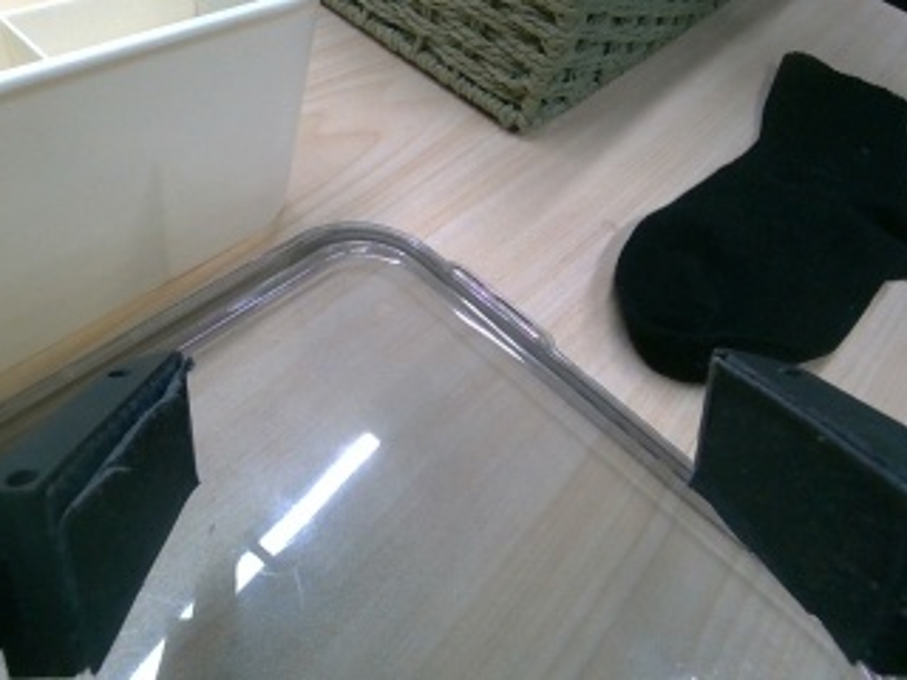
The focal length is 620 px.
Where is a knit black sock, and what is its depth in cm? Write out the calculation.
Position in the image: (758, 262)
Endpoints: (712, 176), (863, 309)
Apparent span = √((863 - 712)² + (309 - 176)²) = 201 px
Real span ≈ 7.6 cm
Depth = focal length · real span / apparent span = 620 · 7.6 / 201 = 23.4 cm
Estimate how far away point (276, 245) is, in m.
0.192
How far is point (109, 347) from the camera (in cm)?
15.9
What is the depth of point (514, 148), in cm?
24.5
